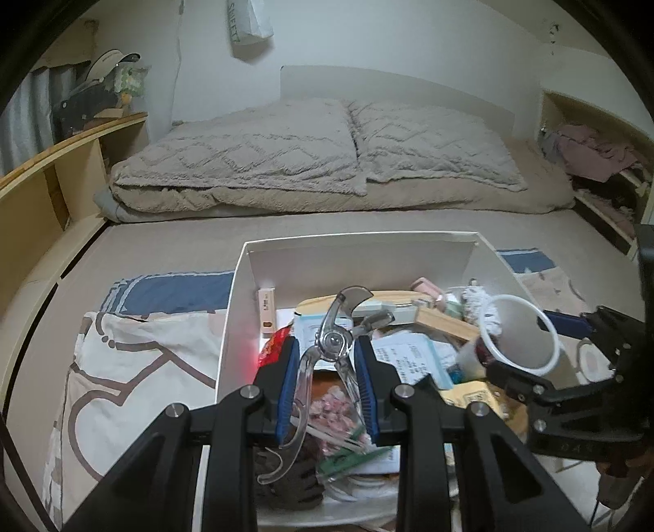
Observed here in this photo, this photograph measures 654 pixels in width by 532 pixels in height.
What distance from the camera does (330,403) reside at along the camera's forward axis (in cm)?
18.8

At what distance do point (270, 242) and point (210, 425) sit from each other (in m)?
0.226

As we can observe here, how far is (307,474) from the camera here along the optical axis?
140 mm

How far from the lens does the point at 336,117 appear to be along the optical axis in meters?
0.643

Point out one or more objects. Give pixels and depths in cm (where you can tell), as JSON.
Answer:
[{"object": "patterned sheet", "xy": [134, 365], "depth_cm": 24.4}, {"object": "white cardboard box", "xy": [359, 253], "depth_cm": 29.4}, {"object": "wooden shelf", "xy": [60, 171]}]

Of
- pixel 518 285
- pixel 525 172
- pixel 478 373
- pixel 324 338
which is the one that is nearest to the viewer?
pixel 324 338

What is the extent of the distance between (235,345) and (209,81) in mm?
970

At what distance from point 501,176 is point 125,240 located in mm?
1150

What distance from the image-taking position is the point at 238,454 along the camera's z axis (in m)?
0.049

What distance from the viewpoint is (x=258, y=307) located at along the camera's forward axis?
0.998 ft

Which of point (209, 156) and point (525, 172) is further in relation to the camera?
point (525, 172)

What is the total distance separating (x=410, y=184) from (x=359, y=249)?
0.446m

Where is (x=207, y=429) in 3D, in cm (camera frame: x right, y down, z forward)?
(-3.6, 4.6, 6.2)

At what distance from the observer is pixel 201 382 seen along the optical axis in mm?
253

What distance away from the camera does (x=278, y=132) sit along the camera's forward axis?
586 mm

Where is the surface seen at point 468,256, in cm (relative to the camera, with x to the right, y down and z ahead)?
(20.2, -3.4, 31.1)

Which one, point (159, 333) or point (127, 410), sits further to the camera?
point (159, 333)

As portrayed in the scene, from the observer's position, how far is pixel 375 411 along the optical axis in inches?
2.80
